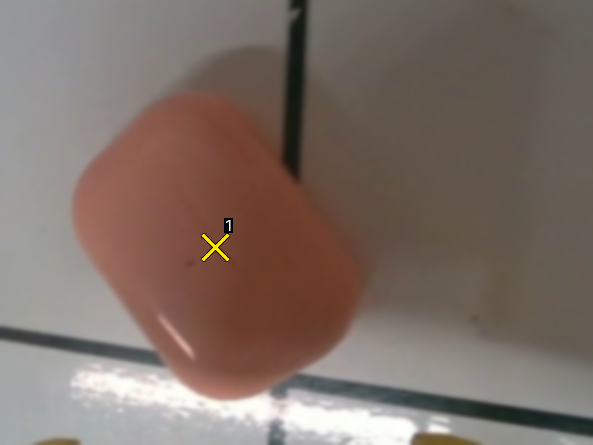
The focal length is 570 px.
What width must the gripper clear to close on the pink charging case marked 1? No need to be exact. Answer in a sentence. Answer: Edge to edge, the pink charging case marked 1 spans 2 inches.
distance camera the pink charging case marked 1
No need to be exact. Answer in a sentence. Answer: Seen from the camera, the pink charging case marked 1 lies at a depth of 4 inches.
